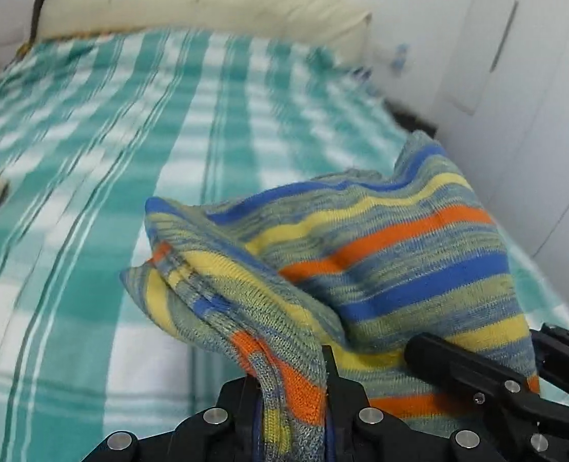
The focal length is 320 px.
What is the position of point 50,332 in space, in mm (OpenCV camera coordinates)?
(-218, 85, 221)

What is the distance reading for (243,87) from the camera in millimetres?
1056

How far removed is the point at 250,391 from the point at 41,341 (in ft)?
0.814

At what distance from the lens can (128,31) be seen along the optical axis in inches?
40.69

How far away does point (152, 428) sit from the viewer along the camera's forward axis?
187 millimetres

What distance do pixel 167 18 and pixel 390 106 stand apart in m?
1.175

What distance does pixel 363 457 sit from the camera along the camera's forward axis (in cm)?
5.9

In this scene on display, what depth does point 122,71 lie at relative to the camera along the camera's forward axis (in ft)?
3.130

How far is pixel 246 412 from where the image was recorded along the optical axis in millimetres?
77

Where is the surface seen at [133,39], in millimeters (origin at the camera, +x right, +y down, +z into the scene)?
(-584, -774, 970)

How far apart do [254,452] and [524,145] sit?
5.413ft

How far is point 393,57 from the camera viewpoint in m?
1.596

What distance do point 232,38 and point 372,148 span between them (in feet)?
2.606

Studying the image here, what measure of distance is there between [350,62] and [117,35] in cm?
107.5

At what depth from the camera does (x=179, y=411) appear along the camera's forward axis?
203mm

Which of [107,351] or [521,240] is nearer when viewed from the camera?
[107,351]

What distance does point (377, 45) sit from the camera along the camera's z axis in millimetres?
1554

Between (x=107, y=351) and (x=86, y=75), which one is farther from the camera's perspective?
(x=86, y=75)

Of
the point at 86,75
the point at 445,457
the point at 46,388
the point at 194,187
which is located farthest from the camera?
the point at 86,75

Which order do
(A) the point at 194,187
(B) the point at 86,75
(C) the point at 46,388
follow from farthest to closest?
(B) the point at 86,75 > (A) the point at 194,187 > (C) the point at 46,388

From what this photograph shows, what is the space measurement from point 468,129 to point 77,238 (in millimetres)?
1849

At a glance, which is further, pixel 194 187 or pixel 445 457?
pixel 194 187

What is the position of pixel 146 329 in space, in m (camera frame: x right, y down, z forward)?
(-0.125, 0.086, 0.256)
